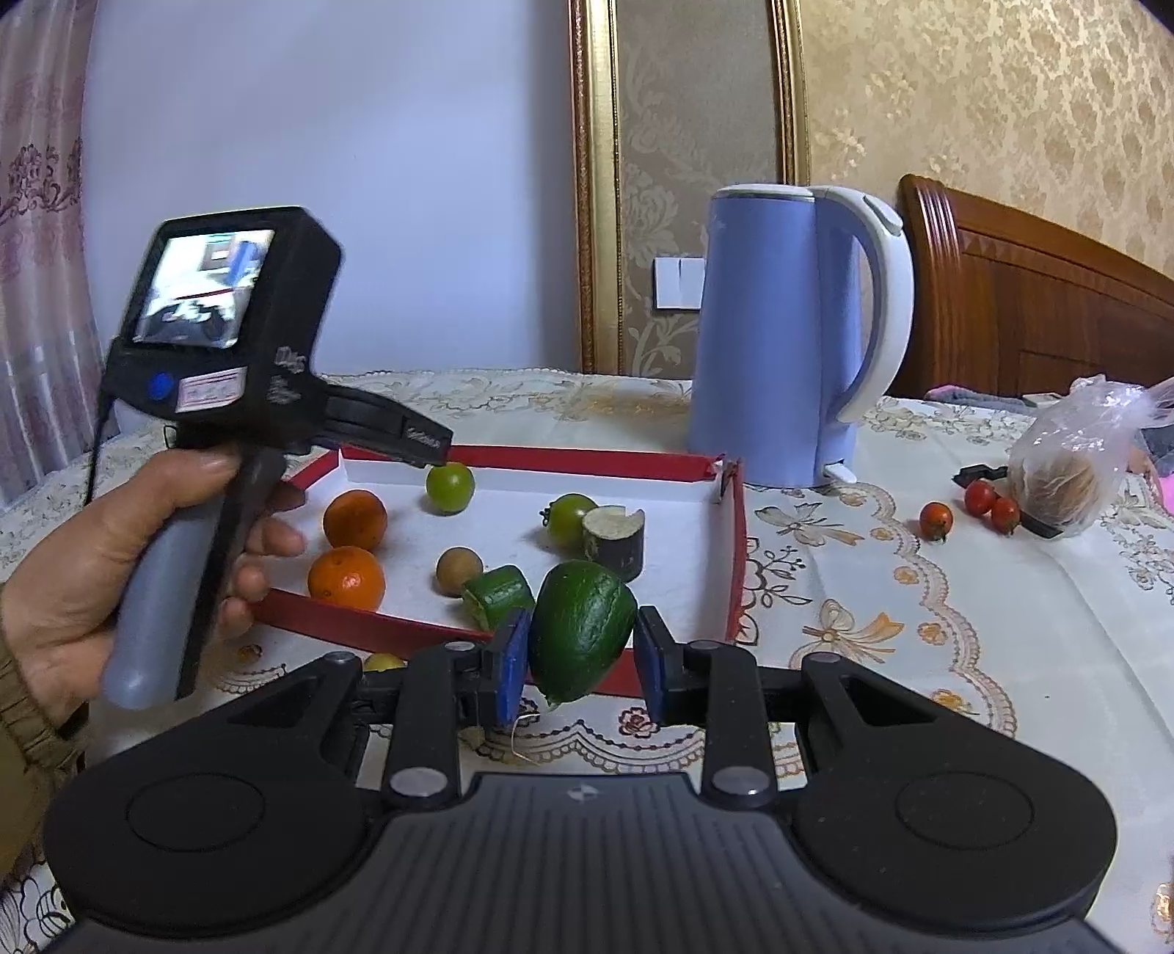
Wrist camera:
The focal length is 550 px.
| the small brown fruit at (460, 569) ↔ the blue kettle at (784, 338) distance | 27.1 cm. |
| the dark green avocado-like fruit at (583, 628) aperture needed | 2.4 cm. |
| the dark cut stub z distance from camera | 29.2 cm. |
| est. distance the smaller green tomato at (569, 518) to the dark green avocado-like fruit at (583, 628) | 19.3 cm. |
